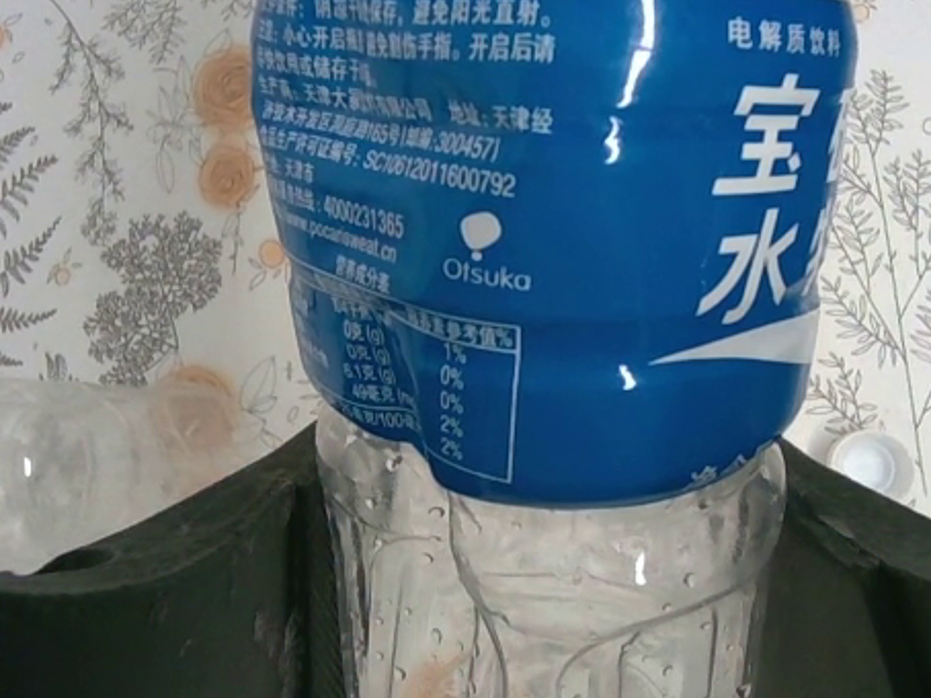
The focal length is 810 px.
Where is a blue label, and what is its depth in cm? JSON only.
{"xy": [554, 175], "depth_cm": 6.3}
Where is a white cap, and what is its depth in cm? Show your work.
Location: (872, 460)
Opposite edges: (839, 441), (912, 478)
Size in the image = sqrt((912 - 839)^2 + (478 - 441)^2) = 82 px
Real size: about 3.1 cm
Distance from the camera = focal length * real size / size in the image = 810 * 3.1 / 82 = 30.6 cm
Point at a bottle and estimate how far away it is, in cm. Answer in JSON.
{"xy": [17, 473], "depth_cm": 23.1}
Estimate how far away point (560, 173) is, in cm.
6.3
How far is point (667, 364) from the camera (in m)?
0.069
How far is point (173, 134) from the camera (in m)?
0.367
